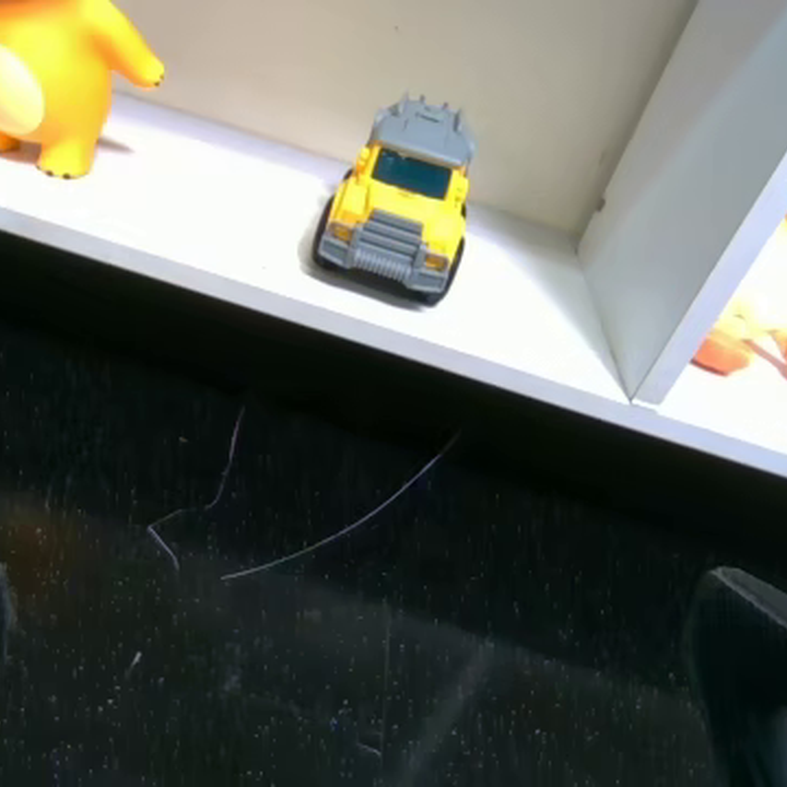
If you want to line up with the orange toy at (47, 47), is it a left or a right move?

Left, I think.

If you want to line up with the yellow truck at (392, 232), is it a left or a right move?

Right, I think.

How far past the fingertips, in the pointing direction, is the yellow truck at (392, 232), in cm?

22 centimetres from the fingertips.

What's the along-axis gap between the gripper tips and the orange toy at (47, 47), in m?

0.26 metres from the fingertips.

